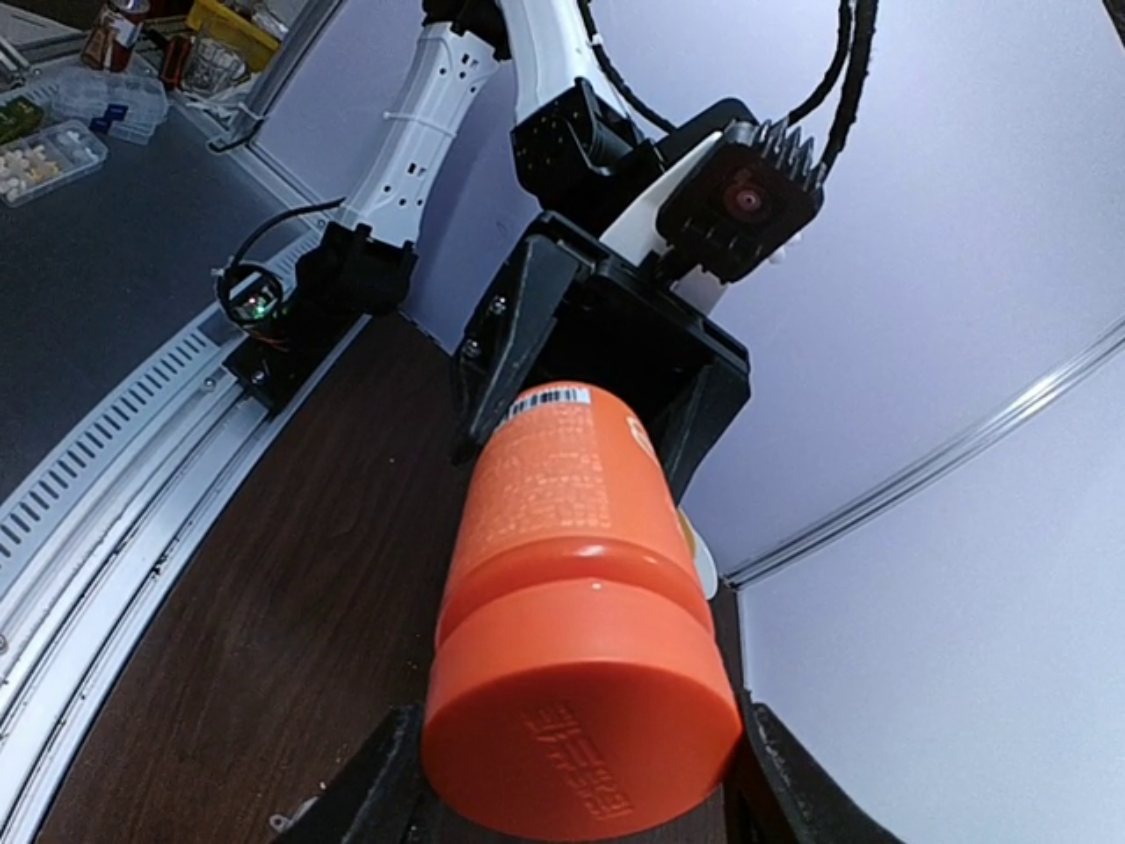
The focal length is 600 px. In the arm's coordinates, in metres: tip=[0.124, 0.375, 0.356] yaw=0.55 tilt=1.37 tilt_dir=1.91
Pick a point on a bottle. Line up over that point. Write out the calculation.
Bottle: at (584, 721)
Where the gripper would land: (580, 736)
Gap right in the picture ≈ -0.013 m
Gap up in the picture ≈ -0.005 m (measured in the arm's xy plane; from this camera angle, the point appears above the landing spot)
Picture right, in the arm's axes = (cos(yaw), sin(yaw)) = (cos(0.55), sin(0.55)) = (0.853, 0.523)
Picture up, in the arm's axes = (-sin(yaw), cos(yaw)) = (-0.523, 0.853)
Move = gap right * picture right + gap up * picture up = -0.013 * (0.853, 0.523) + (-0.005) * (-0.523, 0.853) = (-0.008, -0.011) m
New position = tip + move = (0.124, 0.375) + (-0.008, -0.011) = (0.116, 0.364) m
Length of the move = sqrt((-0.008)^2 + (-0.011)^2) = 0.014 m
Lined up before moving (within 0.02 m)? 0.014 < 0.02, so yes
